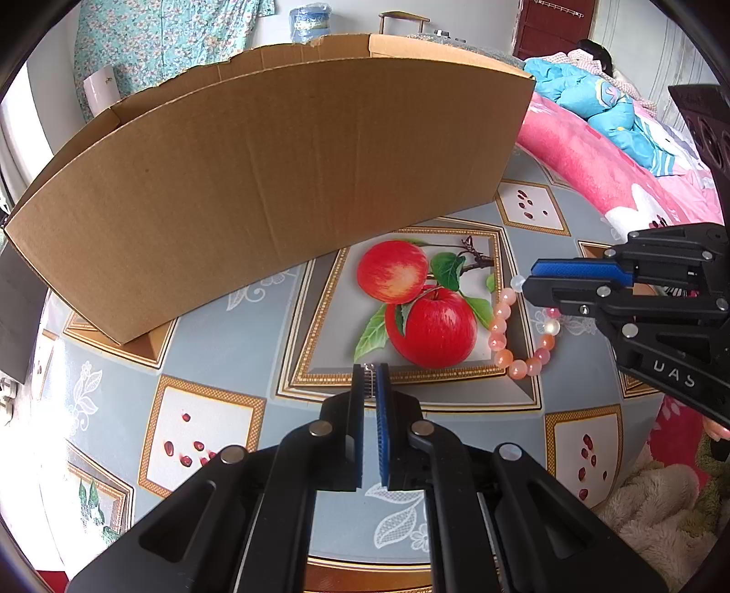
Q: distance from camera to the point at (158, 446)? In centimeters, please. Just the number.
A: 10.1
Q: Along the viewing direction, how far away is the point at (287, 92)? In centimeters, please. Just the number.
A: 7.4
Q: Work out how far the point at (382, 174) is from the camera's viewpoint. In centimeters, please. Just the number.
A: 13.1
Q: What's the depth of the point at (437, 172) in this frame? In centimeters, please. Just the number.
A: 14.6
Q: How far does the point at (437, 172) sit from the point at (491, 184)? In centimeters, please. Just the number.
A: 6.3
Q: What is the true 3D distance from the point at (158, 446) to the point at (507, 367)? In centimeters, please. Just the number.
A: 18.6
